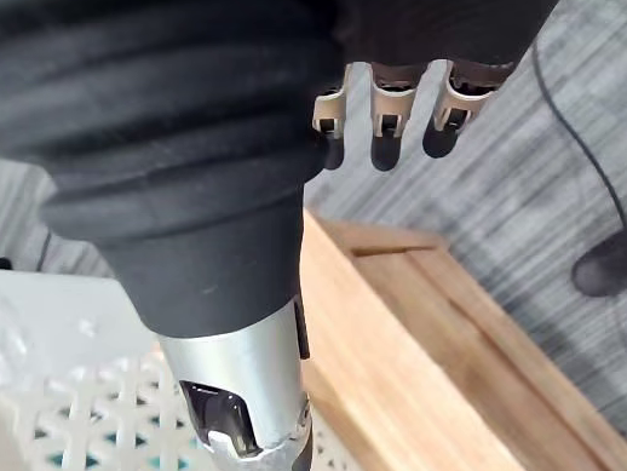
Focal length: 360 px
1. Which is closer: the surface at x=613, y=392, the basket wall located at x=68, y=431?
basket wall located at x=68, y=431
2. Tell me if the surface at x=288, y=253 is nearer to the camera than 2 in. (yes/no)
No.
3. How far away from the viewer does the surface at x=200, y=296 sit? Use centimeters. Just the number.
6.2
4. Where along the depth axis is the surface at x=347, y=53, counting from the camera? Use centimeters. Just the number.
7.3
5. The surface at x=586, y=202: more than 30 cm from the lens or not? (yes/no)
Yes.
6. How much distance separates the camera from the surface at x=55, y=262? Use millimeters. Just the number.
1073
